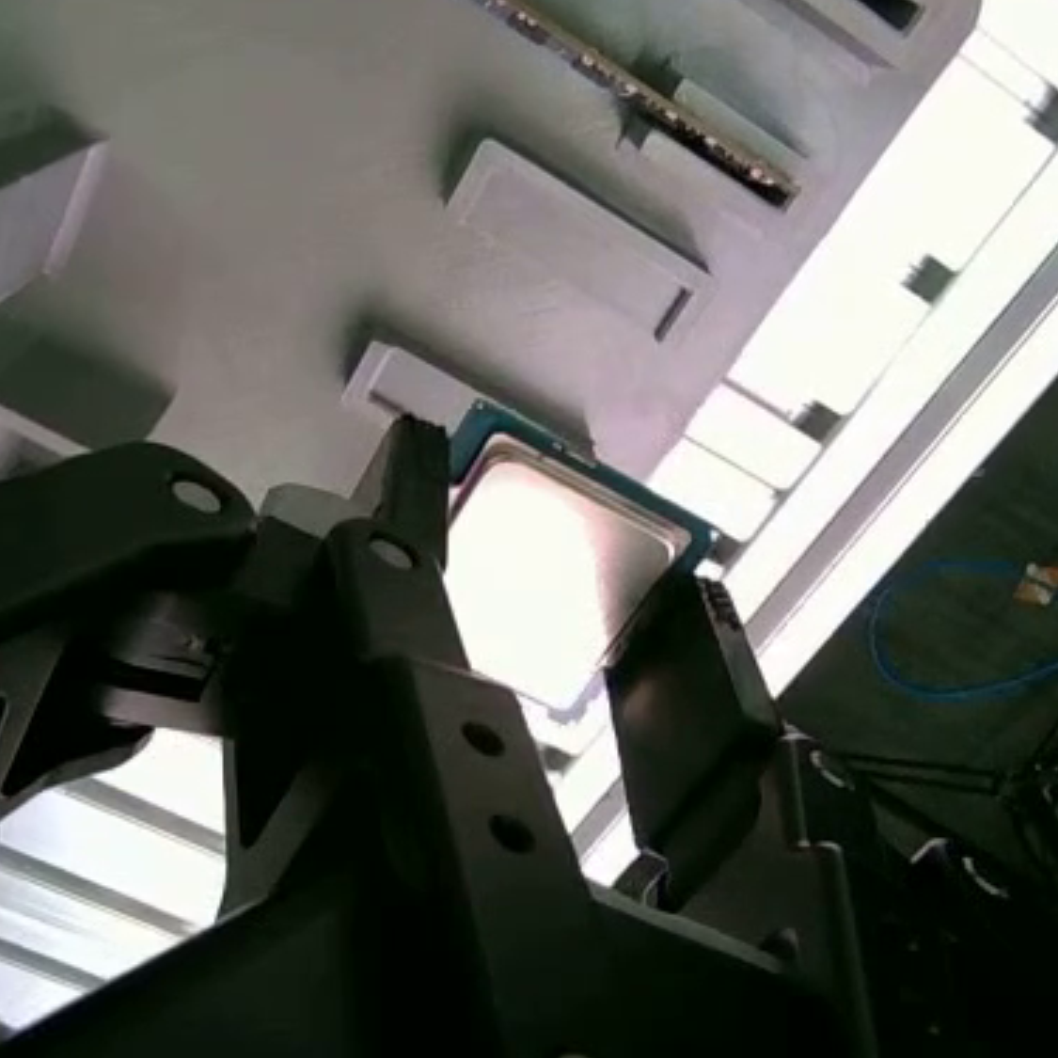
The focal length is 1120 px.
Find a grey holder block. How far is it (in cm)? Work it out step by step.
Position in the image: (506, 196)
Opposite edges: (463, 172), (698, 312)
Span in pixels = √((698 - 463)² + (312 - 172)²) = 274 px
Physical span ≈ 5.8 cm
Depth = focal length · physical span / span in pixels = 1120 · 5.8 / 274 = 23.7 cm
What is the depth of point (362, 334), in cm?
25.4
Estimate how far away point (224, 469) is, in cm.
27.2
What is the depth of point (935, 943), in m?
0.094
